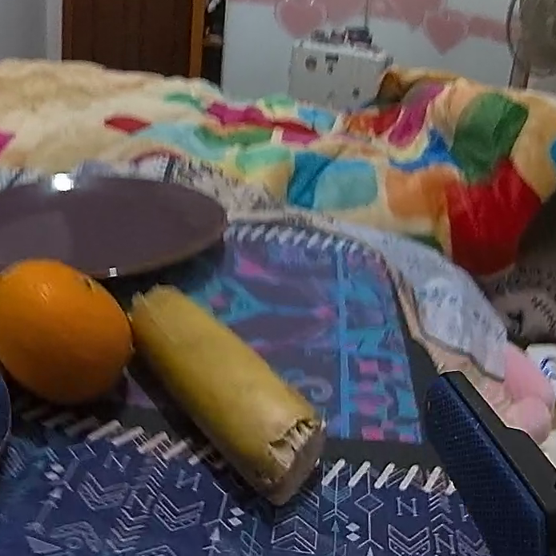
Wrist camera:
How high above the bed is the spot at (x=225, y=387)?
2.7 cm
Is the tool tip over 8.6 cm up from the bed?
No
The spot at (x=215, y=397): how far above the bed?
2.3 cm
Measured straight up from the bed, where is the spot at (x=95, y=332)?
3.5 cm
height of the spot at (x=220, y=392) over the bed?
2.5 cm
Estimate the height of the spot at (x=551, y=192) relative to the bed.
3.3 cm
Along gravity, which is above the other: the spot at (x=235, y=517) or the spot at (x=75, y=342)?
The spot at (x=75, y=342)
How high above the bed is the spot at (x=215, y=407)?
2.1 cm
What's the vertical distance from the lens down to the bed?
14.5 cm
